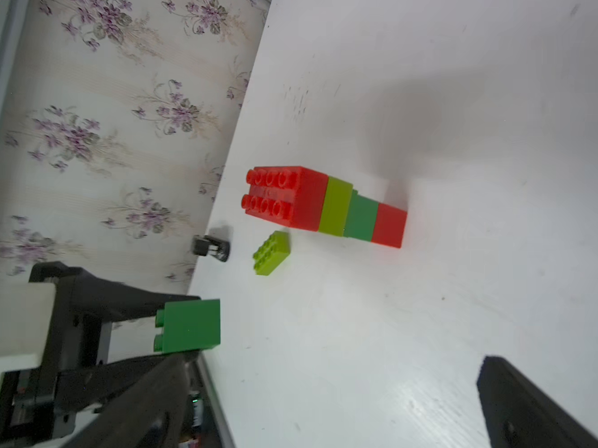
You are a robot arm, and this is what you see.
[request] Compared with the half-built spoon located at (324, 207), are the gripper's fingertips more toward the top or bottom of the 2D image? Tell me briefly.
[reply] The gripper's fingertips are closer to the bottom edge than the half-built spoon located at (324, 207).
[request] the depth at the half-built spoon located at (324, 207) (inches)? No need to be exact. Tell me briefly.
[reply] The half-built spoon located at (324, 207) lies at roughly 7 inches from the camera.
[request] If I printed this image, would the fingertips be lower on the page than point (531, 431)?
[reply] No.
